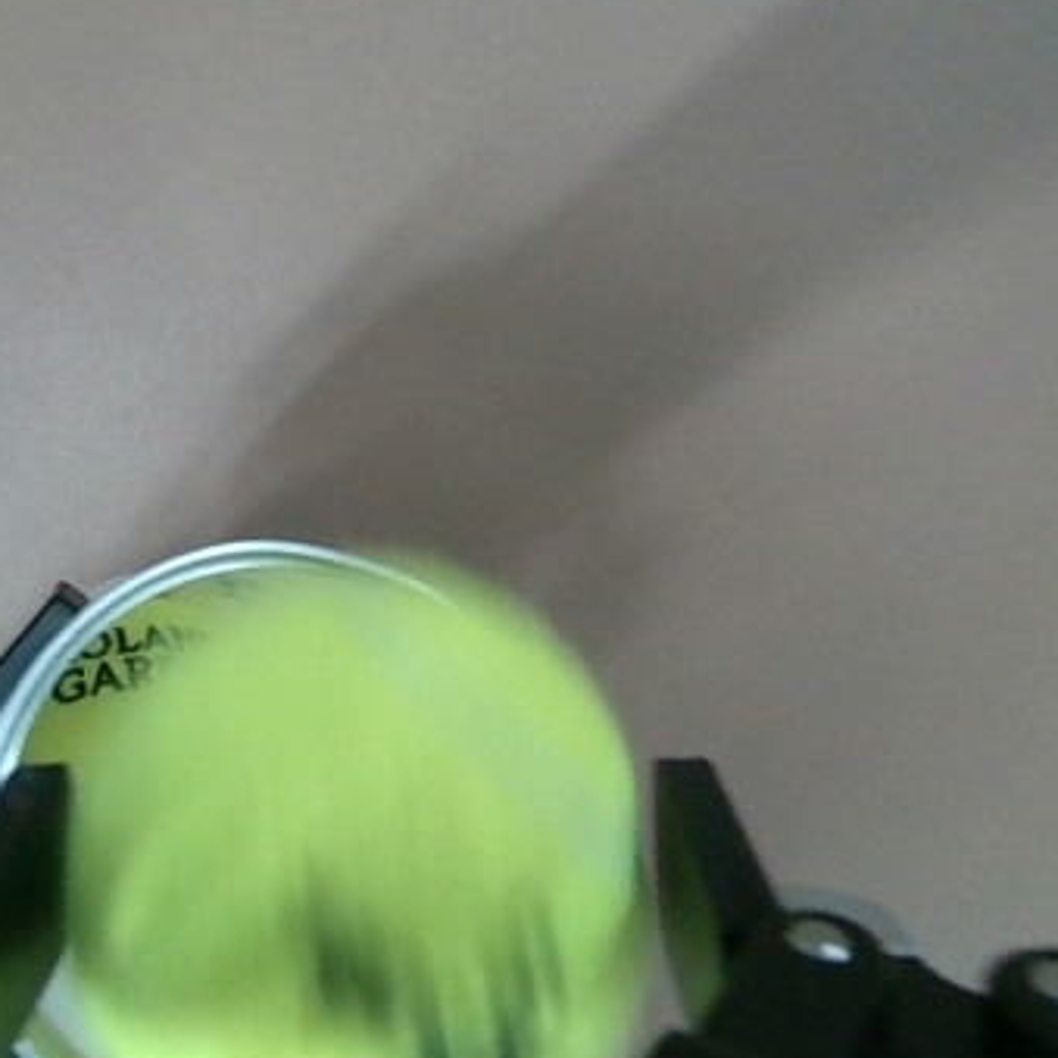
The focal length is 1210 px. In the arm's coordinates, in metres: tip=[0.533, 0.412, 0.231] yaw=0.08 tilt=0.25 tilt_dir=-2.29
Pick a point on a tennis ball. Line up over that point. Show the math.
Tennis ball: pixel (354, 853)
Where the gripper would land: (361, 800)
Offset right in the picture ≈ 0.005 m
Offset up in the picture ≈ 0.008 m (measured in the arm's xy plane; from this camera angle, the point appears below the landing spot)
Picture right, in the arm's axes = (cos(yaw), sin(yaw)) = (cos(0.08), sin(0.08)) = (0.997, 0.080)
Picture up, in the arm's axes = (-sin(yaw), cos(yaw)) = (-0.080, 0.997)
Move = offset right × picture right + offset up × picture up = 0.005 × (0.997, 0.080) + 0.008 × (-0.080, 0.997) = (0.004, 0.008) m
New position = tip + move = (0.533, 0.412) + (0.004, 0.008) = (0.537, 0.420) m
Distance to move = √(0.004² + 0.008²) = 0.009 m
Lined up before moving (within 0.02 m)? 0.009 < 0.02, so yes
